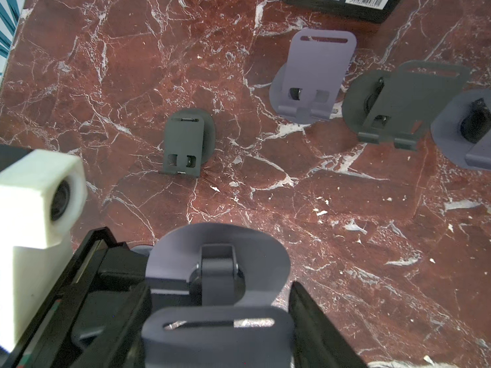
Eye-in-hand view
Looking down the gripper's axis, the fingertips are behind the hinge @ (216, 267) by 15 mm.
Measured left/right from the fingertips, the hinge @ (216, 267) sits 1 mm left.
